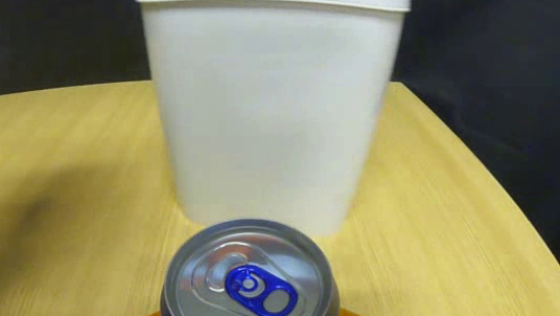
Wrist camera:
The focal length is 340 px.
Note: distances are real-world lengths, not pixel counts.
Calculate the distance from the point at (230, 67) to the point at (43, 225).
about 0.280 meters
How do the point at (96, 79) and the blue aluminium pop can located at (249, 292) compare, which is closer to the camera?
the blue aluminium pop can located at (249, 292)
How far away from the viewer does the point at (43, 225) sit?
about 0.293 meters
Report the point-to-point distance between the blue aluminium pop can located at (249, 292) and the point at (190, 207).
about 0.225 meters
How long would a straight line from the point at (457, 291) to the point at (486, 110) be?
about 0.524 meters
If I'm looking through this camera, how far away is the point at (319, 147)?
about 0.253 meters
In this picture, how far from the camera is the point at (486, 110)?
about 0.619 meters
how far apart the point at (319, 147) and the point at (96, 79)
about 0.589 meters
